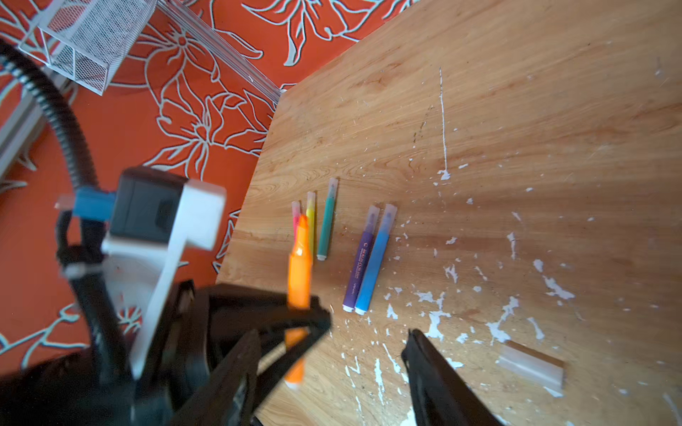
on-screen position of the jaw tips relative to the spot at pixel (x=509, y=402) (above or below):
above
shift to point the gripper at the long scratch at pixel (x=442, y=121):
right by 15.0cm and up by 3.8cm
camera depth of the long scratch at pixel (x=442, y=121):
31.9cm
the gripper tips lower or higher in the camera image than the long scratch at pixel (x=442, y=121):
lower
